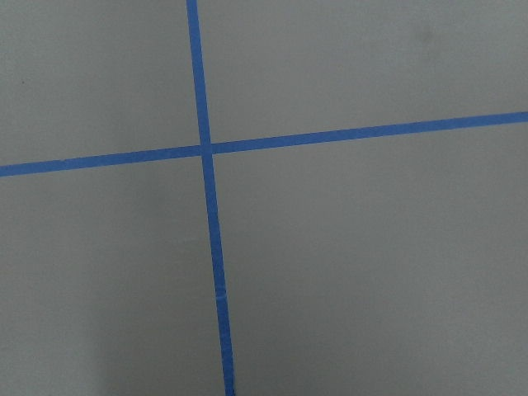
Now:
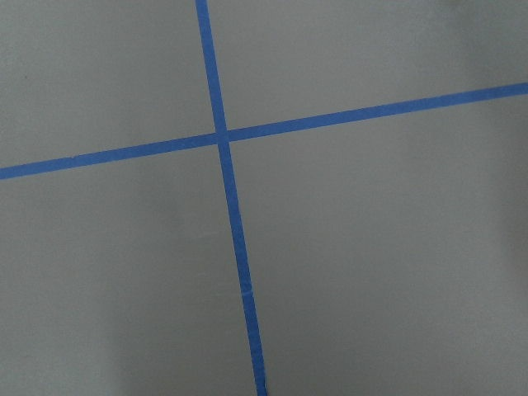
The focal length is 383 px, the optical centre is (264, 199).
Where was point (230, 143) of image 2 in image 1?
[213, 155]
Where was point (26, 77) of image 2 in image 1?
[23, 82]
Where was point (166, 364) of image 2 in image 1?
[140, 361]
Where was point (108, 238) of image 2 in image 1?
[92, 238]
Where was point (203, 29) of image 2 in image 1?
[194, 48]
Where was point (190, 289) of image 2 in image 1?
[167, 291]
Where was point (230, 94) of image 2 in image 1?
[216, 110]
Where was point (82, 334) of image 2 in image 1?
[60, 329]
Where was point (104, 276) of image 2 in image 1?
[85, 275]
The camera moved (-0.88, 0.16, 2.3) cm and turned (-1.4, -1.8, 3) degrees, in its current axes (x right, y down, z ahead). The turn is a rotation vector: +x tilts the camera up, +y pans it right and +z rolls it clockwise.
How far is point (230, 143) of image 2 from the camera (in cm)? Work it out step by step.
In image 1: (213, 155)
Lens distortion: small
Corrected for the turn = (213, 155) rotated by (1.4, 1.8, -3) degrees = (223, 148)
Shift in x = 223 - 230 = -7 px, too small to triangulate
Estimated depth ≈ 33.7 cm
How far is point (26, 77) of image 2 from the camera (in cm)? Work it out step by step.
In image 1: (23, 82)
Lens distortion: small
Corrected for the turn = (23, 82) rotated by (1.4, 1.8, -3) degrees = (32, 86)
Shift in y = 86 - 77 = 9 px, too small to triangulate
Estimated depth ≈ 33.9 cm
